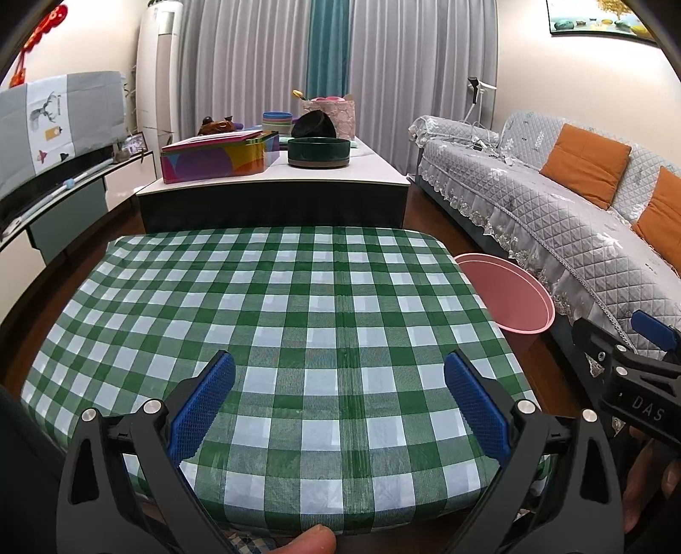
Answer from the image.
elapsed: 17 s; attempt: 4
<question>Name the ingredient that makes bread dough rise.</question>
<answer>Yeast</answer>
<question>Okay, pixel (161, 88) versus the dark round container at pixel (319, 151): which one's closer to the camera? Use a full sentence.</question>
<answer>Pixel (161, 88) and the dark round container at pixel (319, 151) differ in depth, and the closer of them is the dark round container at pixel (319, 151).</answer>
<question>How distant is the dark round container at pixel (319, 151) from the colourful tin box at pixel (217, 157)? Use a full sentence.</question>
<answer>The colourful tin box at pixel (217, 157) and the dark round container at pixel (319, 151) are 0.212 m apart.</answer>
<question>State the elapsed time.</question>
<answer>17 seconds</answer>
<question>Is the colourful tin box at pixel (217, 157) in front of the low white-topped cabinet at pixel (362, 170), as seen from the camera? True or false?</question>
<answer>True</answer>
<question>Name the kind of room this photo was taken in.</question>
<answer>A living room</answer>
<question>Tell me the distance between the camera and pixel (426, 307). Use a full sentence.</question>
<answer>From where the picture was taken, pixel (426, 307) is about 0.337 m away.</answer>
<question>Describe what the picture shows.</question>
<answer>Gripper jaws with blue pads reach over a table with a green and white checked cover, with a quilted sofa, orange cushions, a pink bin and grey curtains around it.</answer>
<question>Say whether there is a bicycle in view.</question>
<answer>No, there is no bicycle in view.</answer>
